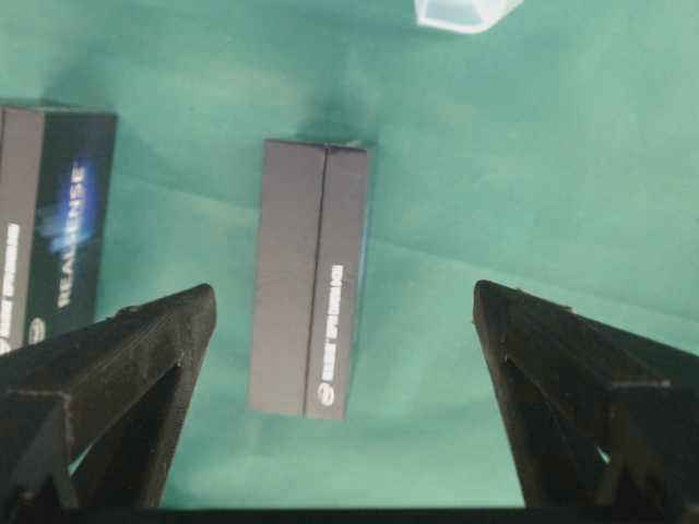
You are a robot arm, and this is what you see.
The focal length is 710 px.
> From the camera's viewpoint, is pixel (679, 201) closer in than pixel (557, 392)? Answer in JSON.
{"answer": false}
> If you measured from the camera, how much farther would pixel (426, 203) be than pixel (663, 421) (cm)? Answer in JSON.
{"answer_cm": 34.7}
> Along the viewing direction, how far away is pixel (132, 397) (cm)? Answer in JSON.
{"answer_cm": 11.2}
